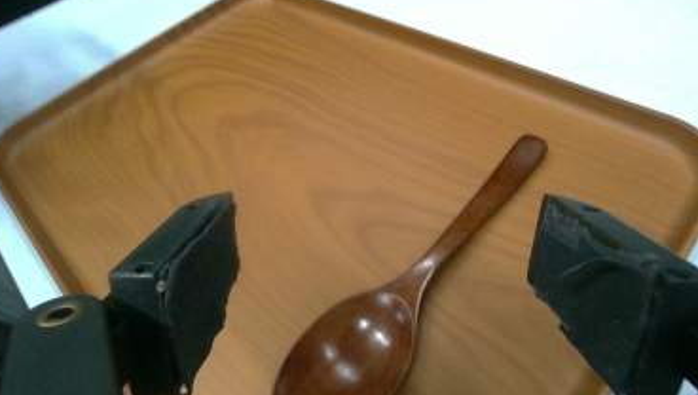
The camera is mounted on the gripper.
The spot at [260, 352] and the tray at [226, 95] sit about 19.0 centimetres from each other.
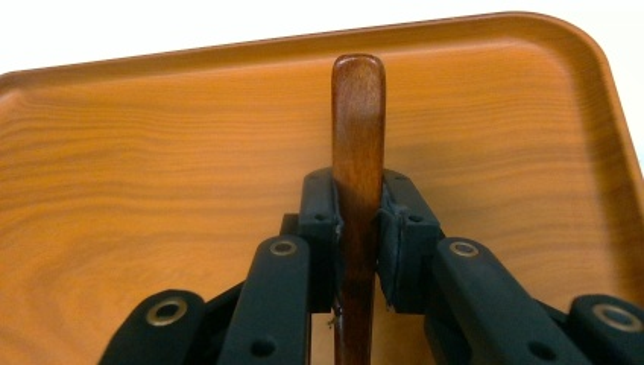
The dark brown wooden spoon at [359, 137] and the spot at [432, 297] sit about 4.1 centimetres from each other.
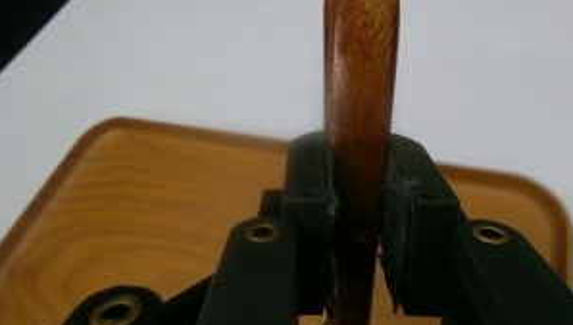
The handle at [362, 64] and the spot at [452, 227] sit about 3.4 centimetres from each other.
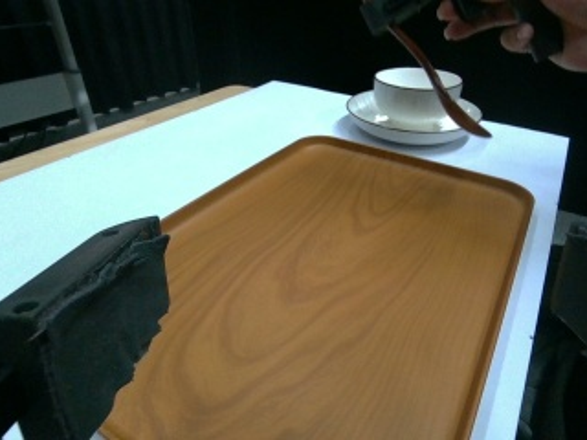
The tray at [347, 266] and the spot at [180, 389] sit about 14.3 centimetres from each other.
